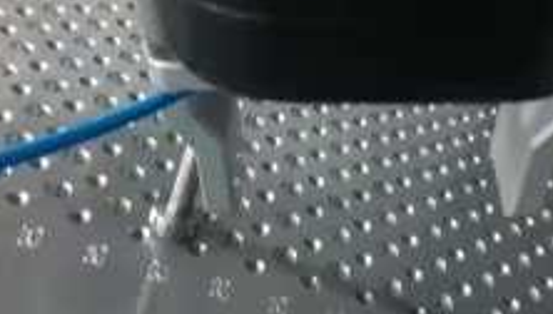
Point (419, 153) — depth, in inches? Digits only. 14.0
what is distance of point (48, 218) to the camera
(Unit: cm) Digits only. 24.5
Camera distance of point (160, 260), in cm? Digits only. 24.5
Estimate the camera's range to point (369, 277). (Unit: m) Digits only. 0.270
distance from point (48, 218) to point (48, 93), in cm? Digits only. 7.2
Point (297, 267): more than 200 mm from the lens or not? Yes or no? yes
